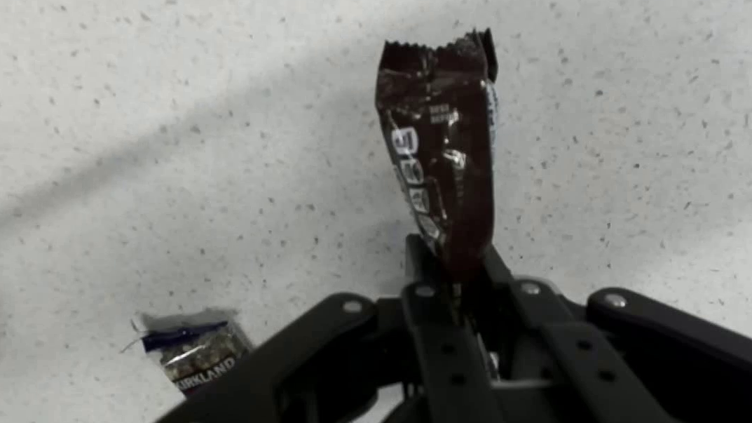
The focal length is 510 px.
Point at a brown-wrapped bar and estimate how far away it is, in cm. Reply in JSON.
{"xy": [446, 149], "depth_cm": 12.5}
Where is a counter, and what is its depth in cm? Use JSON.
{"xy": [638, 163], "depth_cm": 18.8}
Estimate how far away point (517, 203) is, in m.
0.20
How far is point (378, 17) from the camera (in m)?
0.17
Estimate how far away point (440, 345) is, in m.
0.10
